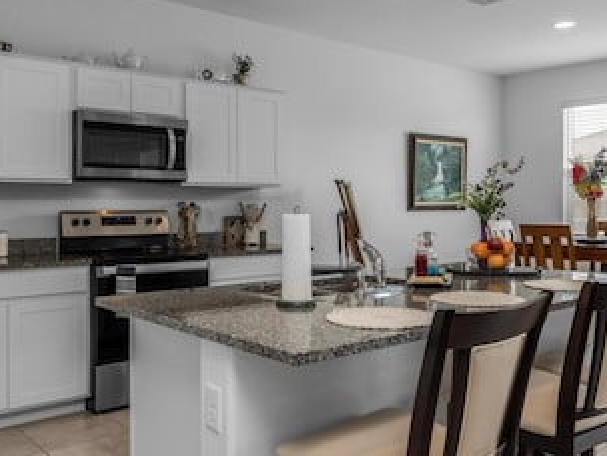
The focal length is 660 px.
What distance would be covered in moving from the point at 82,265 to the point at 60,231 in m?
0.48

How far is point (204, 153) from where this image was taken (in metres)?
4.64

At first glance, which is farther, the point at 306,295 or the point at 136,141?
the point at 136,141

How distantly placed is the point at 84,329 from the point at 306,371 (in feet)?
7.75

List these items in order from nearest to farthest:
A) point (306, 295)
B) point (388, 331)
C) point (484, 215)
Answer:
point (388, 331), point (306, 295), point (484, 215)

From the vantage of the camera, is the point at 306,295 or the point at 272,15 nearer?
the point at 306,295

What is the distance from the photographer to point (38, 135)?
3893 mm

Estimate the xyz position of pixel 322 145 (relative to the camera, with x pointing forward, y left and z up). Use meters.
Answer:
(5.79, -0.17, 0.73)

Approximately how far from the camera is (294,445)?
1.71m

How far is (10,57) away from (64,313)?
1477 millimetres

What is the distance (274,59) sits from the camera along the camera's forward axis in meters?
5.42

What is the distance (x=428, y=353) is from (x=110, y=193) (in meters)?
3.55

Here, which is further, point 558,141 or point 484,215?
point 558,141

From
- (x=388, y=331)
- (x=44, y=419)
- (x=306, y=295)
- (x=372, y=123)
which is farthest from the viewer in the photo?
(x=372, y=123)

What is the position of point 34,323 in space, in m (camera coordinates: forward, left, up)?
(3.70, 1.47, -0.52)

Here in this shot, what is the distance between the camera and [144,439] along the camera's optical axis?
225cm

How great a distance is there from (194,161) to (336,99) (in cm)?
180

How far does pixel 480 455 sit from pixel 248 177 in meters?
3.56

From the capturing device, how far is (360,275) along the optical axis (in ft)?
8.24

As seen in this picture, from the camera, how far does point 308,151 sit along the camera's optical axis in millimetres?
5686

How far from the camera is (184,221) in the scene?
15.6ft

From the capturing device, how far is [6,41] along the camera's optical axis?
13.4 feet

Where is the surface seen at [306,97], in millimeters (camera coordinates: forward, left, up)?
(5666, -31, 1132)
